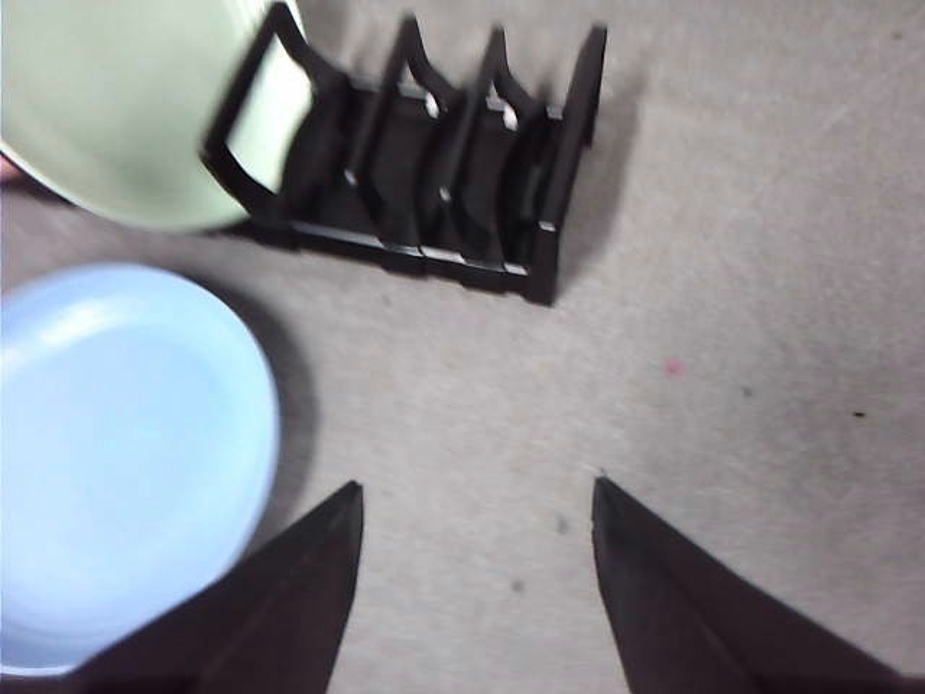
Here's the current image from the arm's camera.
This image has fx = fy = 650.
- I need to line up with the blue plate near (123, 450). How far sideways? Answer in inches. A rough figure will do.
= 7 left
- What's the camera depth reading for the blue plate near (123, 450)? Answer in inches. A rough figure will do. Leave out the unit.
= 13
